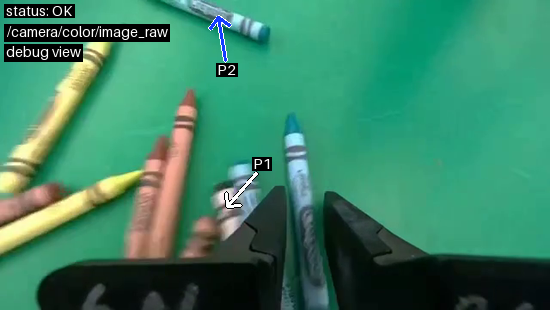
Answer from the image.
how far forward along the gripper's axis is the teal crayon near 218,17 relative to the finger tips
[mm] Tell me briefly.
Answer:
Close to 67mm.
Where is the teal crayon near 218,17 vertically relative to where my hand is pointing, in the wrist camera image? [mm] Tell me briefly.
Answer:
It's 73mm up.
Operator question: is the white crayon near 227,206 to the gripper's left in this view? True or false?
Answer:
true
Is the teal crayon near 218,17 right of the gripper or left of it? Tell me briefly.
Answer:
I'd say left.
